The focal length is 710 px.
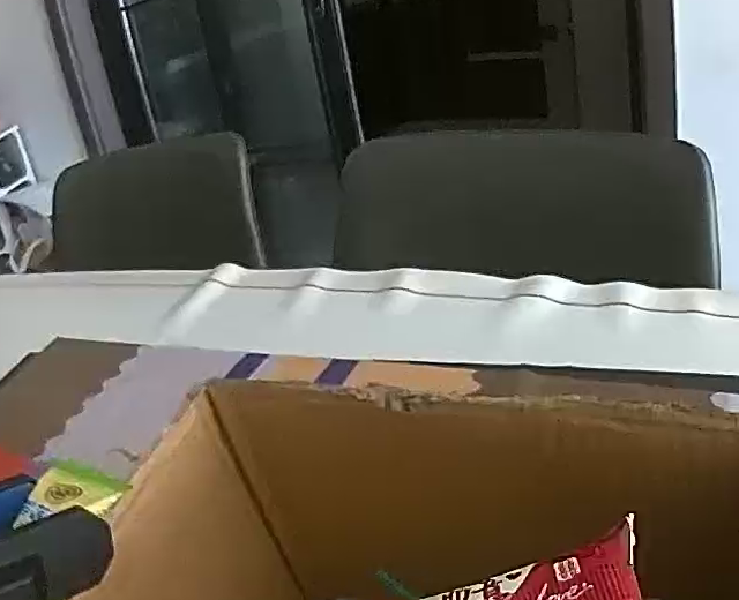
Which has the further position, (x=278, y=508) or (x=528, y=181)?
(x=528, y=181)

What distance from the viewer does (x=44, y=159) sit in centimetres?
203.3

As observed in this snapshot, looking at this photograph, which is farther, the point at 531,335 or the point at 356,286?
the point at 356,286

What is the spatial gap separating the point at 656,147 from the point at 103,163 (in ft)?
2.451

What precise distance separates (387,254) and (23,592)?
604mm

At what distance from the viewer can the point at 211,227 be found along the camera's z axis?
90.7cm

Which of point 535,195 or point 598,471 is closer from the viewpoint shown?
point 598,471

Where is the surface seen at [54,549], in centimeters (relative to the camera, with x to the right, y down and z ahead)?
(-6.8, 4.8, 13.2)

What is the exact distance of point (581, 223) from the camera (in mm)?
620

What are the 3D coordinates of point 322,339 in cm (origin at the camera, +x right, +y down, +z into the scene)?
(-4.0, 3.3, 60.7)

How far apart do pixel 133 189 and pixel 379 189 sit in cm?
42.1

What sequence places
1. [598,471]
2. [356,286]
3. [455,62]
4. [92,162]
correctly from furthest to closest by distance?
[455,62] > [92,162] > [356,286] > [598,471]

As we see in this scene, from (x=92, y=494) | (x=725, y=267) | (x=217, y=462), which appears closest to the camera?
(x=92, y=494)

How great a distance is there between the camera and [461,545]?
281 millimetres

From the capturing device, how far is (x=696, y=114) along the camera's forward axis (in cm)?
117.2

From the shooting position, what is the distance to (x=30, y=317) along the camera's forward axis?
82.7cm

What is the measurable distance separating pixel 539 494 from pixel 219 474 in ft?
0.445

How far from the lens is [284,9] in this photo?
1.602 meters

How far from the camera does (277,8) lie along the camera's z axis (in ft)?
5.277

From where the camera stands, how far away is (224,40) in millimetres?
1713

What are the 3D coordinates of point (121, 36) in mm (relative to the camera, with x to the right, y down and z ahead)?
(-702, -746, 1809)

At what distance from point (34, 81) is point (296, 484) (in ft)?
6.610

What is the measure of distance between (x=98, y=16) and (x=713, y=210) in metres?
1.784
